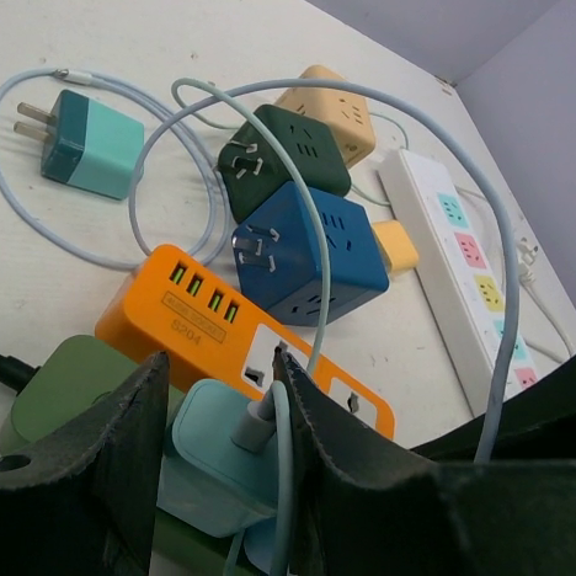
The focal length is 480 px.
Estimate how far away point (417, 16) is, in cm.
66.0
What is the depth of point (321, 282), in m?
0.239
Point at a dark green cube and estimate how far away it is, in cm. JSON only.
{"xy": [307, 136], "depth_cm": 28.8}
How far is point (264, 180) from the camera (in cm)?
27.8
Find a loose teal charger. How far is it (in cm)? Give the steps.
Position in the image: (89, 147)
Opposite edges: (48, 131), (137, 158)
Apparent size = √((137 − 48)² + (158 − 131)²) = 93 px
Actual size ≈ 4.3 cm
Depth = focal length × actual size ÷ apparent size = 480 × 4.3 ÷ 93 = 22.2 cm
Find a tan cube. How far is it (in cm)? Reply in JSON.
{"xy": [341, 102], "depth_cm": 33.9}
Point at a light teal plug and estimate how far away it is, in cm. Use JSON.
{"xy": [219, 458], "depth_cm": 12.5}
